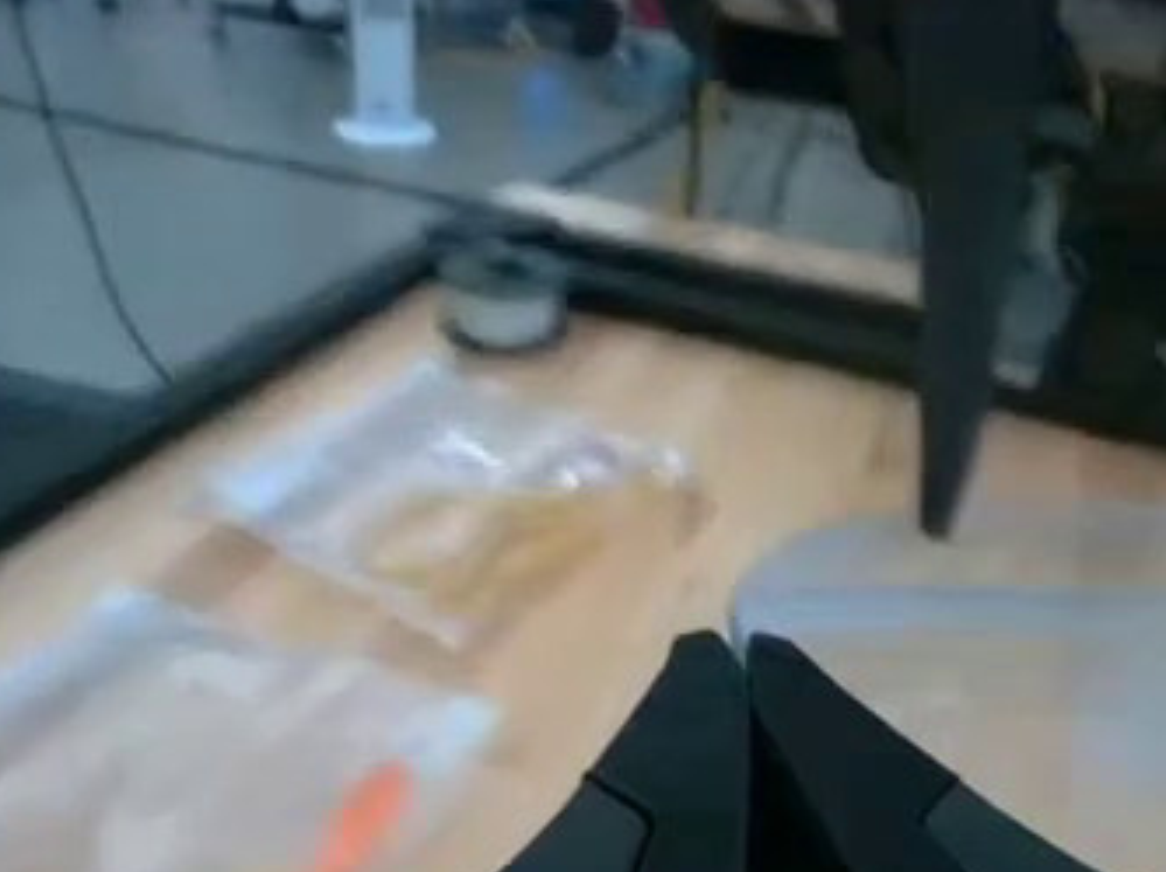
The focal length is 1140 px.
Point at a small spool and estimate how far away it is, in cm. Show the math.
Location: (502, 313)
Endpoints: (442, 295), (565, 295)
Apparent size = 565 - 442 = 123 px
Actual size ≈ 6.3 cm
Distance from the camera = focal length × actual size / apparent size = 1140 × 6.3 / 123 = 58.4 cm
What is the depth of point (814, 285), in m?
0.65
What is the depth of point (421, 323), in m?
0.60
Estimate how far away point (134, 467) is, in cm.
46.2
